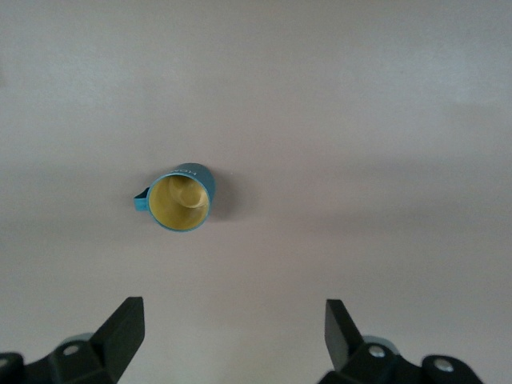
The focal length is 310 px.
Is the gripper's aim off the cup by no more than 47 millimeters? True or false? False.
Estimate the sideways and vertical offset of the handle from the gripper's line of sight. 144 millimeters left / 22 millimeters up.
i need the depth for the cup 499 millimeters.
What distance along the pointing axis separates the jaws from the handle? 258 millimeters.
